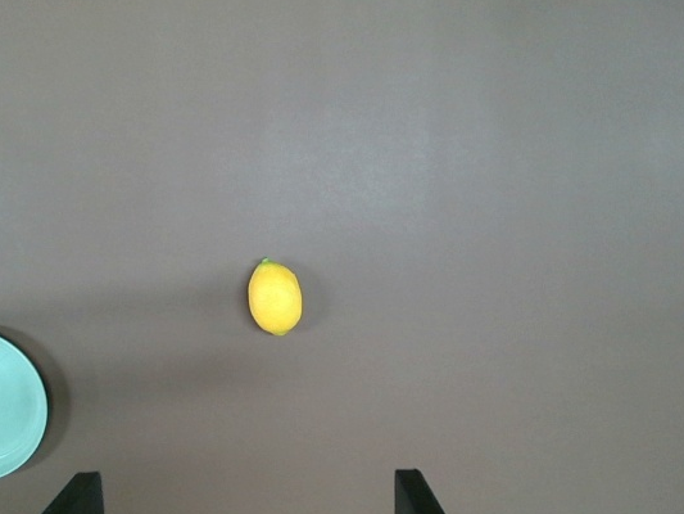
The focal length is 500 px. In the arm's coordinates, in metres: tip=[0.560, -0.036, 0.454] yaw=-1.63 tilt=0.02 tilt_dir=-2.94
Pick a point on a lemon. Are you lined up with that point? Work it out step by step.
Lemon: at (275, 298)
Where the gripper would land: (268, 303)
Error right in the image ≈ 0.008 m
Error up in the image ≈ 0.005 m
Image right, in the arm's axes = (cos(yaw), sin(yaw)) = (cos(-1.63), sin(-1.63)) = (-0.059, -0.998)
Image up, in the arm's axes = (-sin(yaw), cos(yaw)) = (0.998, -0.059)
Move = error right × image right + error up × image up = 0.008 × (-0.059, -0.998) + 0.005 × (0.998, -0.059) = (0.005, -0.008) m
New position = tip + move = (0.560, -0.036) + (0.005, -0.008) = (0.565, -0.044) m
Length of the move = √(0.005² + (-0.008)²) = 0.009 m
Lined up (within 0.02 m)? 0.009 < 0.02, so yes
